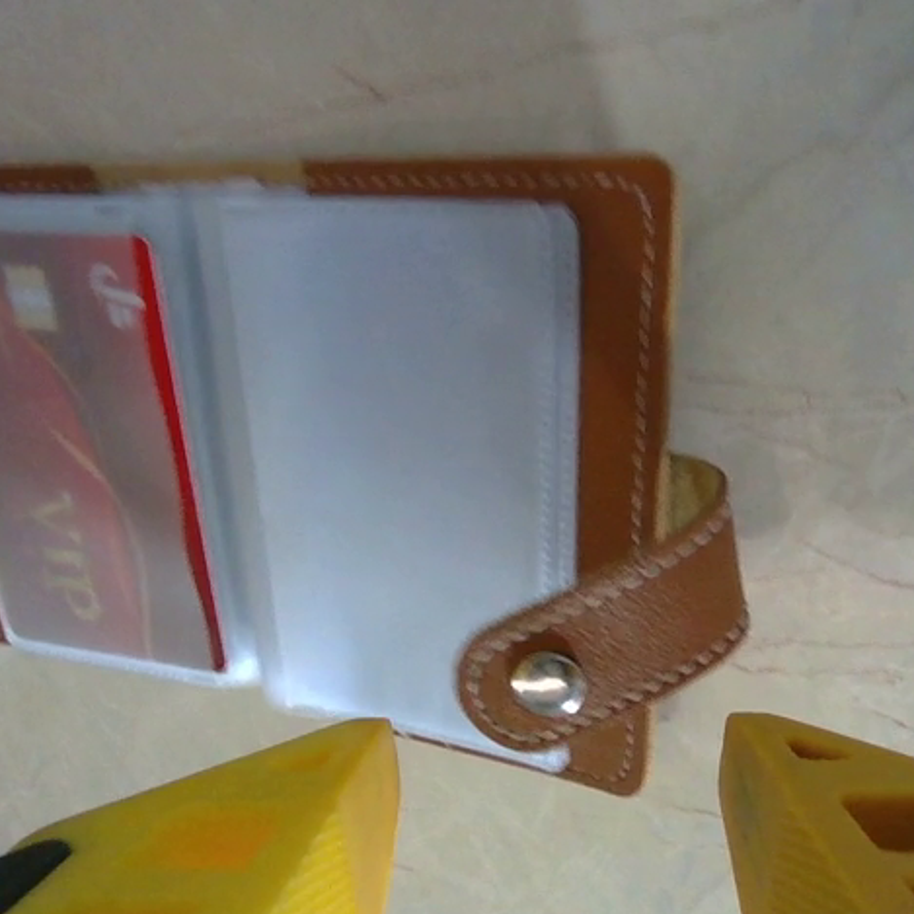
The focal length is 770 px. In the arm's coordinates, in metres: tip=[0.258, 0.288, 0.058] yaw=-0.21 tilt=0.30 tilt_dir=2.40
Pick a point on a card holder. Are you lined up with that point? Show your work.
Card holder: at (634, 605)
Where the gripper would land: (580, 699)
Error right in the picture ≈ 0.006 m
Error up in the picture ≈ 0.014 m
Picture right, in the arm's axes = (cos(yaw), sin(yaw)) = (cos(-0.21), sin(-0.21)) = (0.978, -0.208)
Picture up, in the arm's axes = (-sin(yaw), cos(yaw)) = (0.208, 0.978)
Move = error right · picture right + error up · picture up = 0.006 · (0.978, -0.208) + 0.014 · (0.208, 0.978) = (0.009, 0.012) m
Target = tip + move = (0.258, 0.288) + (0.009, 0.012) = (0.267, 0.300) m
Distance to move = √(0.009² + 0.012²) = 0.015 m
Lined up (within 0.02 m)? 0.015 < 0.02, so yes
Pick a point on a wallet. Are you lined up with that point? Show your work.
Wallet: at (308, 429)
Where the gripper would land: (580, 699)
Error right in the picture ≈ -0.050 m
Error up in the picture ≈ 0.030 m
Picture right, in the arm's axes = (cos(yaw), sin(yaw)) = (cos(-0.21), sin(-0.21)) = (0.978, -0.208)
Picture up, in the arm's axes = (-sin(yaw), cos(yaw)) = (0.208, 0.978)
Move = error right · picture right + error up · picture up = -0.050 · (0.978, -0.208) + 0.030 · (0.208, 0.978) = (-0.043, 0.040) m
Target = tip + move = (0.258, 0.288) + (-0.043, 0.040) = (0.215, 0.328) m
Distance to move = √((-0.043)² + 0.040²) = 0.059 m
Lined up (within 0.02 m)? 0.059 ≥ 0.02, so no
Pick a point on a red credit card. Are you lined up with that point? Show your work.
Red credit card: at (49, 345)
Where the gripper would land: (580, 699)
Error right in the picture ≈ -0.100 m
Error up in the picture ≈ 0.043 m
Picture right, in the arm's axes = (cos(yaw), sin(yaw)) = (cos(-0.21), sin(-0.21)) = (0.978, -0.208)
Picture up, in the arm's axes = (-sin(yaw), cos(yaw)) = (0.208, 0.978)
Move = error right · picture right + error up · picture up = -0.100 · (0.978, -0.208) + 0.043 · (0.208, 0.978) = (-0.089, 0.063) m
Target = tip + move = (0.258, 0.288) + (-0.089, 0.063) = (0.169, 0.351) m
Distance to move = √((-0.089)² + 0.063²) = 0.109 m
Lined up (within 0.02 m)? 0.109 ≥ 0.02, so no
